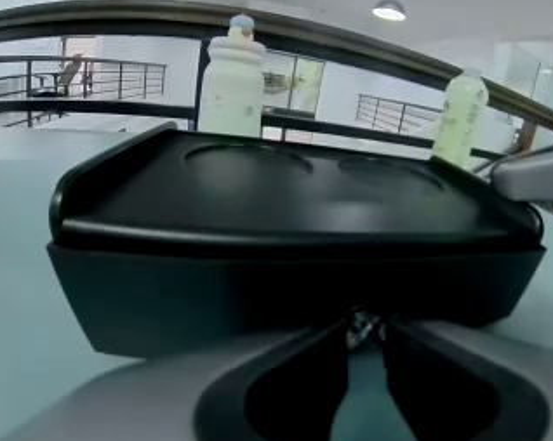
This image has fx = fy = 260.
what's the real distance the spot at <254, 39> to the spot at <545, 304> That's roughly 0.656 m.
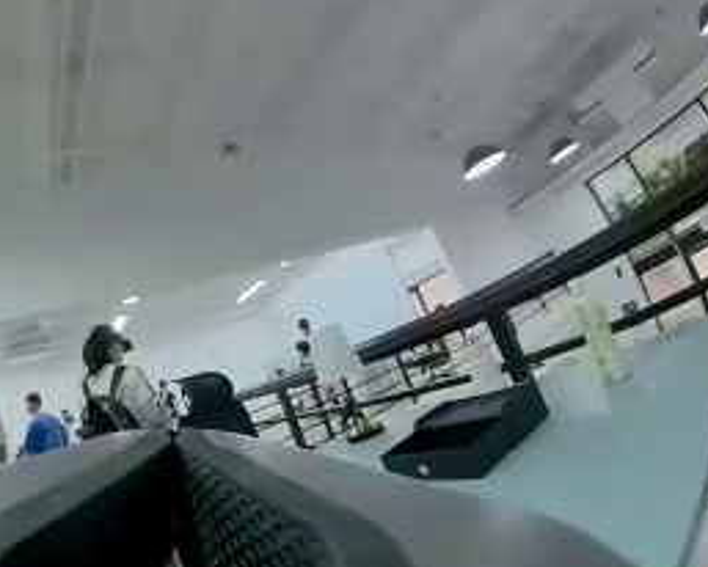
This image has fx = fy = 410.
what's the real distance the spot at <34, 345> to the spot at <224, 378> That's roughly 3.581 m.
